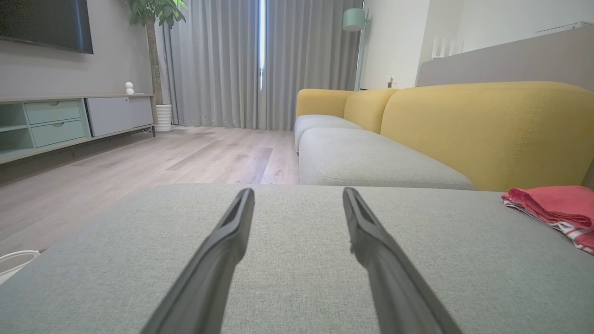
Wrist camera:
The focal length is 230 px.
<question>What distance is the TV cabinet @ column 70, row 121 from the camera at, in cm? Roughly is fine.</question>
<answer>160 centimeters</answer>
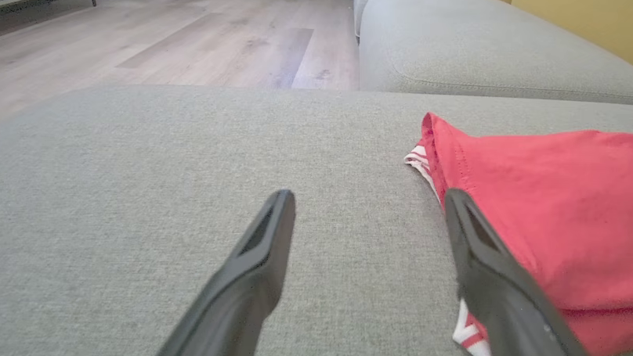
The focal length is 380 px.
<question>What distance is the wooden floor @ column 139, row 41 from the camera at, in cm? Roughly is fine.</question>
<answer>195 centimeters</answer>
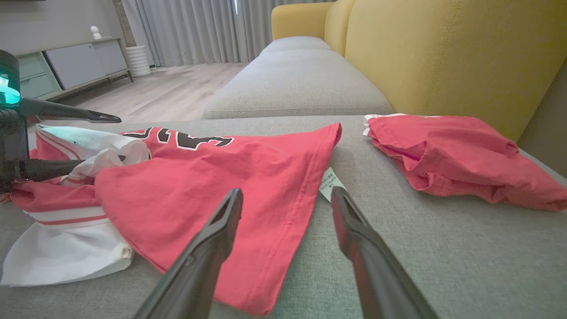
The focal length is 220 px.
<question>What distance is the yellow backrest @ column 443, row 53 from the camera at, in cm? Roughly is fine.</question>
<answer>46 centimeters</answer>
